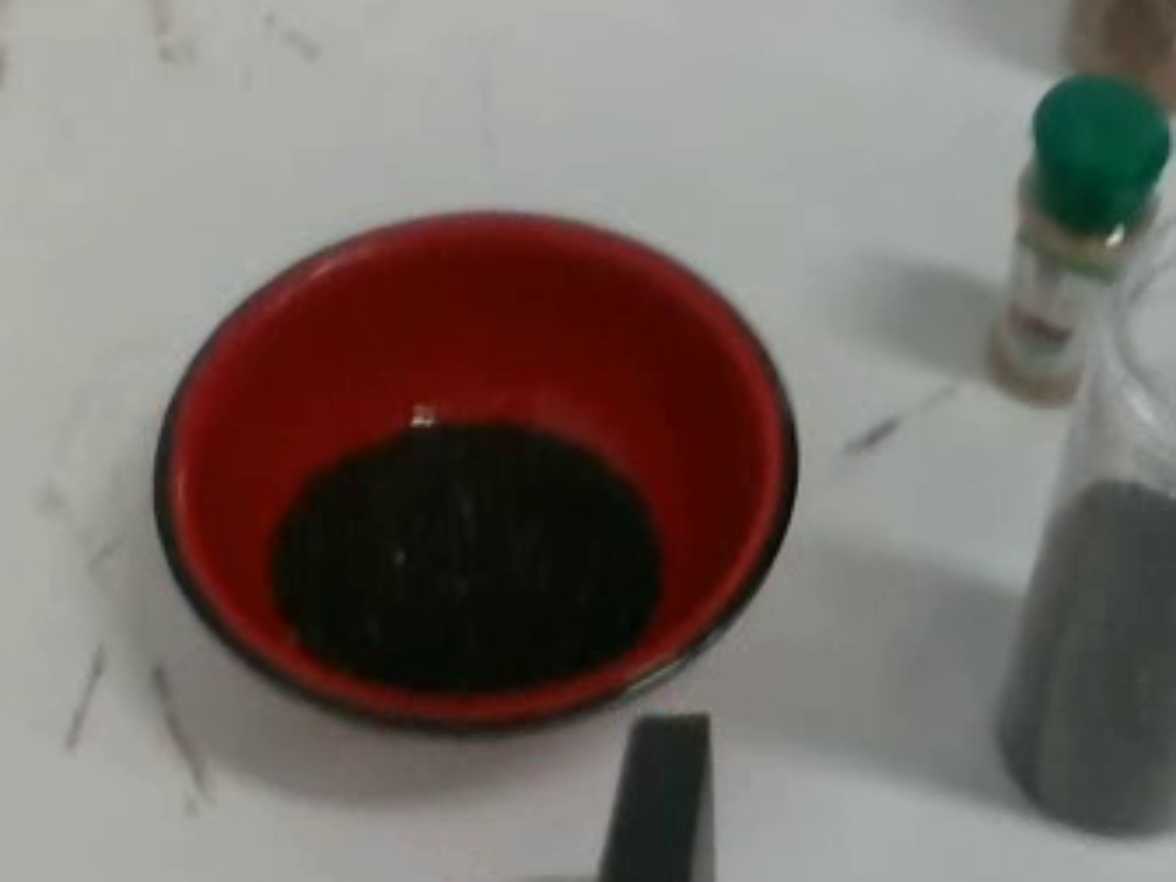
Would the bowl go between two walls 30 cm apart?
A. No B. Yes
B.
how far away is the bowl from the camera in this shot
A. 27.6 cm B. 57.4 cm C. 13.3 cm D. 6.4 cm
B.
